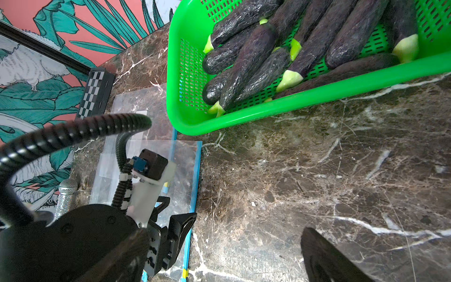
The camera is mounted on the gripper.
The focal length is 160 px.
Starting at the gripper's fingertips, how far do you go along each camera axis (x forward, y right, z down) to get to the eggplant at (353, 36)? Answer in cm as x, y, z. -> (10.8, 16.7, -18.1)
